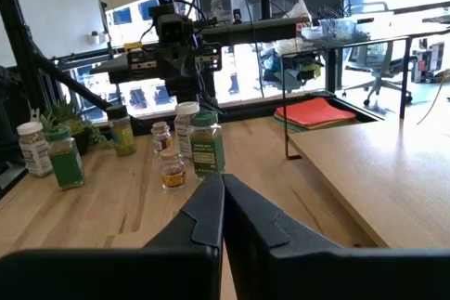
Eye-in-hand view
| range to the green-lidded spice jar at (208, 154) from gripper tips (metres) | 0.388 |
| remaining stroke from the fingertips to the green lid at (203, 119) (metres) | 0.375 |
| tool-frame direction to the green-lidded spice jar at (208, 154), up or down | down |
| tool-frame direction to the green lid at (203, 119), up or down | down |
